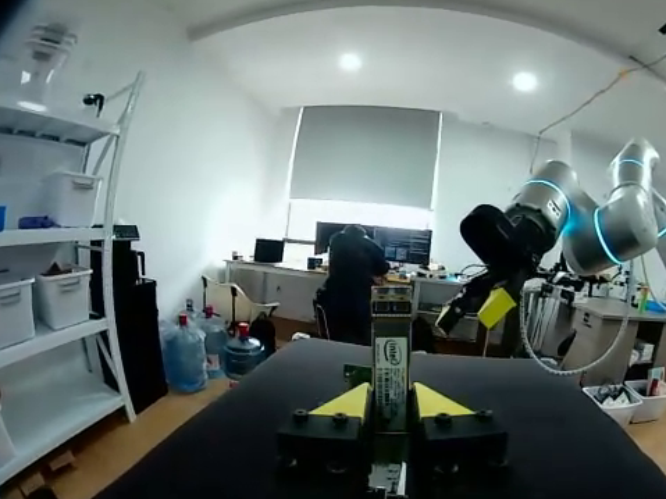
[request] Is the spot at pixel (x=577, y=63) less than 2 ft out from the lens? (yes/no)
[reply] no
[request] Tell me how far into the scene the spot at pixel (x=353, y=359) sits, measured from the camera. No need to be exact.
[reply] 2 ft
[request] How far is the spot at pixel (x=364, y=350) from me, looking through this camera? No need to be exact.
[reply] 2 ft
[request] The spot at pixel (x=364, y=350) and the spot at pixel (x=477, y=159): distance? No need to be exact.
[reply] 9 ft
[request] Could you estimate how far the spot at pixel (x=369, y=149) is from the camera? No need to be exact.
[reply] 10 ft
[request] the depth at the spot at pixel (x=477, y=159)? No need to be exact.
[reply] 9 ft
